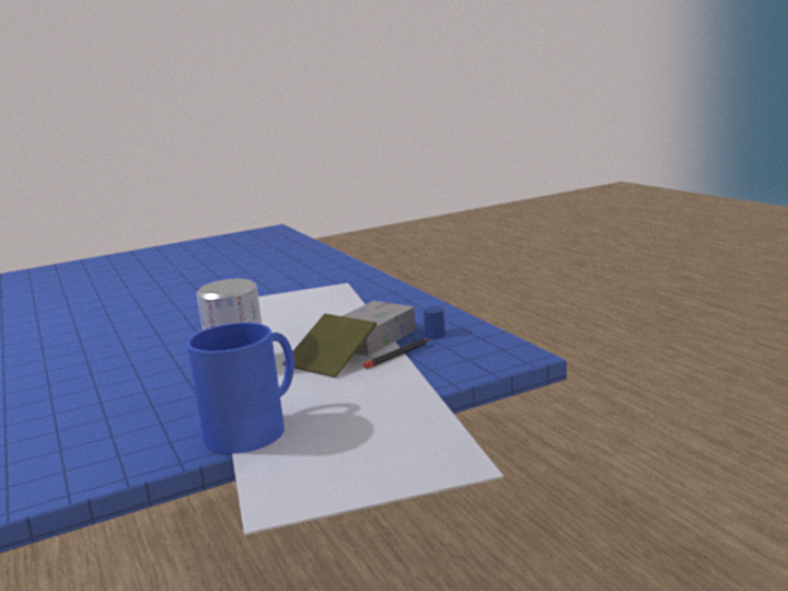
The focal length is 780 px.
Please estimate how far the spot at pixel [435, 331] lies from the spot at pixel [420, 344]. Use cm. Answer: 4.0 cm
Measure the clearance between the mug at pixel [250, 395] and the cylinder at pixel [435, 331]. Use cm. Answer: 24.1 cm
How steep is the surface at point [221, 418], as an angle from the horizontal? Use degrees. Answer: 90°
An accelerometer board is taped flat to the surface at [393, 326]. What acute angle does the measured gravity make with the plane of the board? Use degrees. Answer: 0°
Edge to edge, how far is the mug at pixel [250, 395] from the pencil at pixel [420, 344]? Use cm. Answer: 12.2 cm
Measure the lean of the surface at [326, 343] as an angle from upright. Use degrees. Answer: 66°
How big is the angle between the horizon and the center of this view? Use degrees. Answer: 17°
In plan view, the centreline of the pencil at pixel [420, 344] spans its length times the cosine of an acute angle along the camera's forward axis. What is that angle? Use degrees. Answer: 50°
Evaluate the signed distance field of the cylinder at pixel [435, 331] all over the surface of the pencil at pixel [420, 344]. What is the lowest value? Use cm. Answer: 1.6 cm
